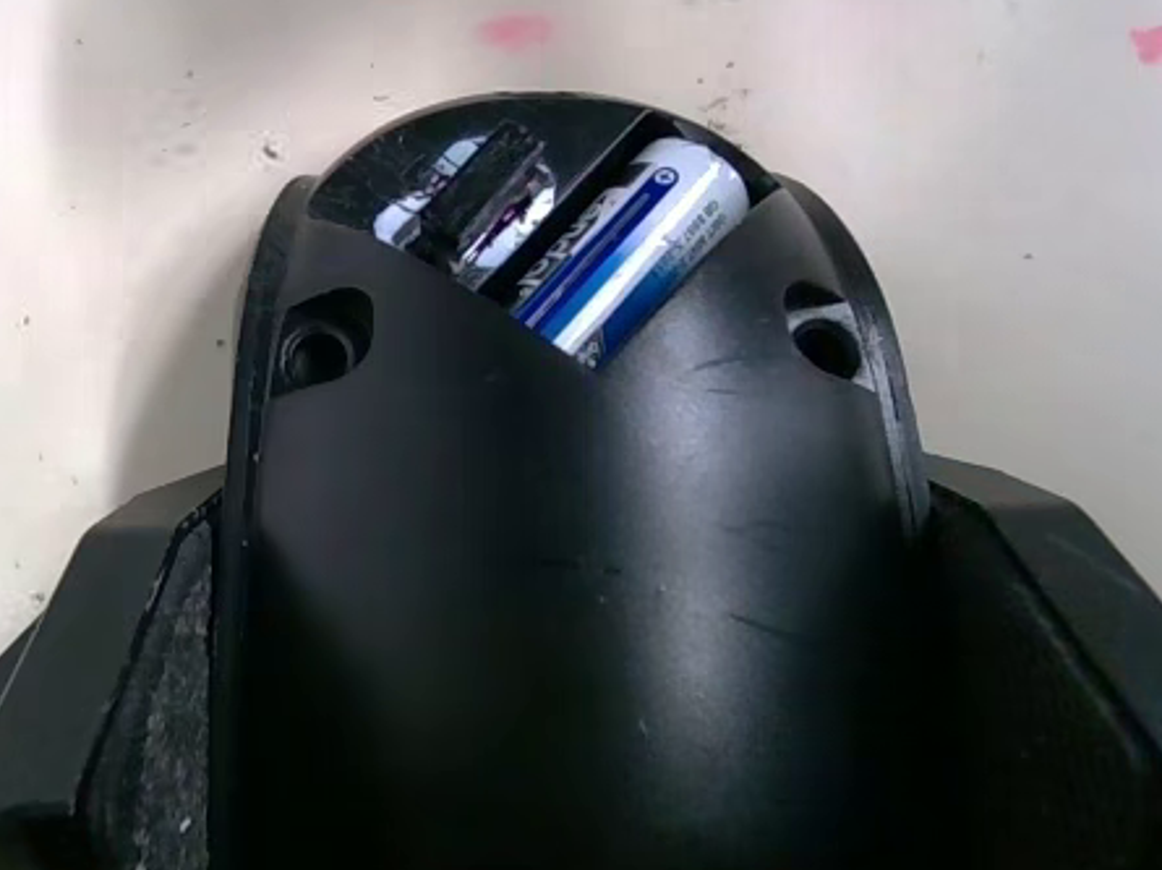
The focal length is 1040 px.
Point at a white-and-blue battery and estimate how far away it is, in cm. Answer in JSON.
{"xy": [633, 244], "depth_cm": 9.1}
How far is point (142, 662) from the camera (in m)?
0.064
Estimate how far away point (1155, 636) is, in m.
0.063
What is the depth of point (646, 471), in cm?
8.0
